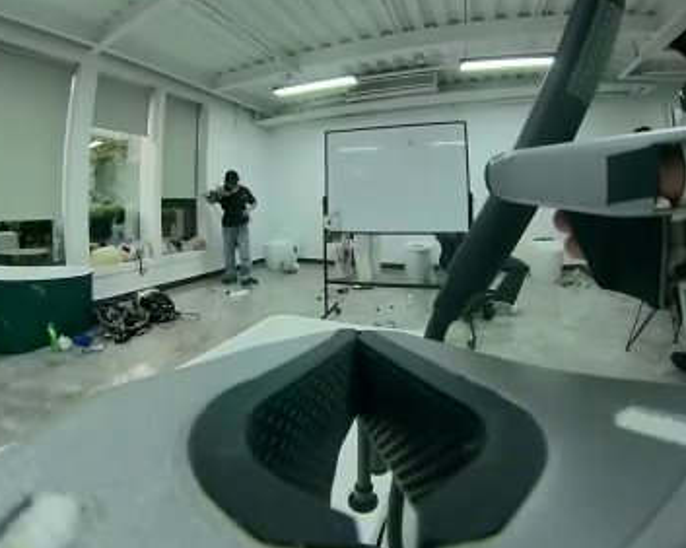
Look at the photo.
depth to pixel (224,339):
2.30 metres
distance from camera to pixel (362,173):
2.21 metres
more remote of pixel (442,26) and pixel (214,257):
pixel (214,257)
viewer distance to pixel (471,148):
3.58 metres
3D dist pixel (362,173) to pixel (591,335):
2.22 metres
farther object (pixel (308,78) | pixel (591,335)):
pixel (308,78)
